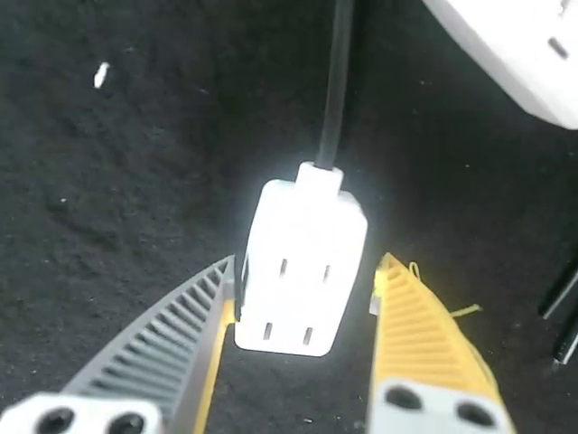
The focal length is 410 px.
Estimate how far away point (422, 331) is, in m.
0.096
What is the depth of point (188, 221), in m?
0.124
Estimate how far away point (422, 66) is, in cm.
10.6
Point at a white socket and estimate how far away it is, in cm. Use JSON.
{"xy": [302, 227], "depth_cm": 10.9}
